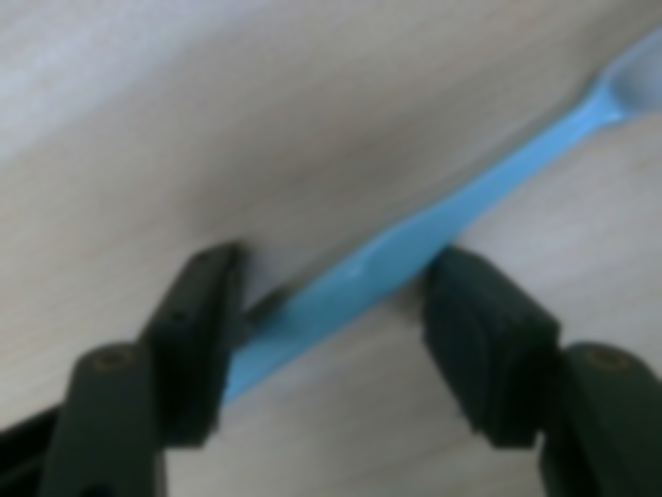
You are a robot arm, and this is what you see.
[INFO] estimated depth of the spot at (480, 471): 14.4 centimeters
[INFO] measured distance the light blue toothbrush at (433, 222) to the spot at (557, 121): 3.4 centimeters
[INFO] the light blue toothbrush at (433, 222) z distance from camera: 10.7 centimeters
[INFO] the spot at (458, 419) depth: 13.5 centimeters
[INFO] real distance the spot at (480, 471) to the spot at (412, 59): 12.3 centimeters
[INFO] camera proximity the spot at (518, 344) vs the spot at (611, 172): the spot at (518, 344)
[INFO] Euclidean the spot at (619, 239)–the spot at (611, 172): 1.8 centimeters
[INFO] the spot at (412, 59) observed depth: 9.6 centimeters
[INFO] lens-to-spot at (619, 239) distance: 11.5 centimeters
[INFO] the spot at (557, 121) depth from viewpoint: 10.2 centimeters
